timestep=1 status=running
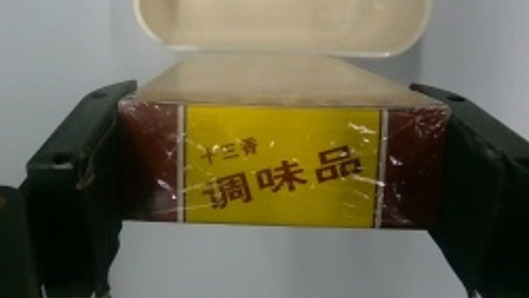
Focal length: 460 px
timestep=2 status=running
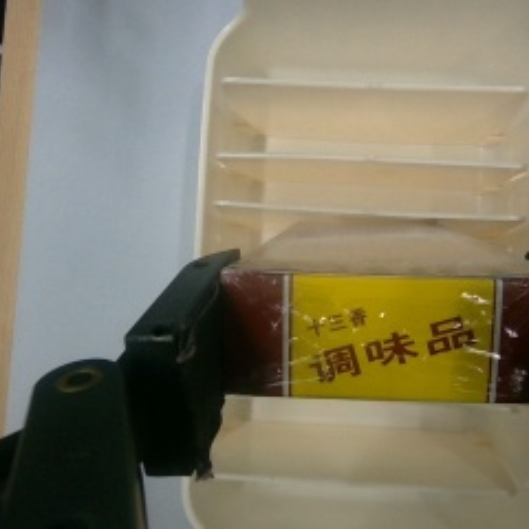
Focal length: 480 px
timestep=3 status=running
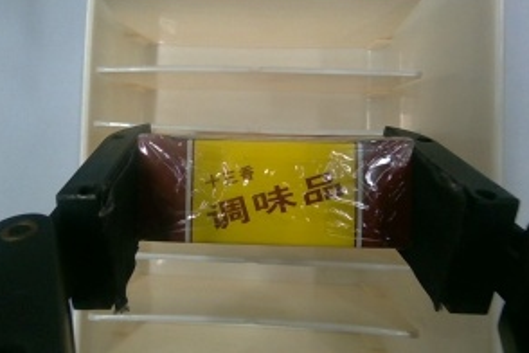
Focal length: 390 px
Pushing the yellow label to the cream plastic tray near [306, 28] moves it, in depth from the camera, farther
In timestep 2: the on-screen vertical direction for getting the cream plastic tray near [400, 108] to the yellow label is down
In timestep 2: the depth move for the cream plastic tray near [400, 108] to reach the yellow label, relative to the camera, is closer
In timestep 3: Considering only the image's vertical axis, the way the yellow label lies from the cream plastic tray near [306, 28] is down.
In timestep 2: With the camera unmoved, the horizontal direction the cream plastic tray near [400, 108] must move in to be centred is left.
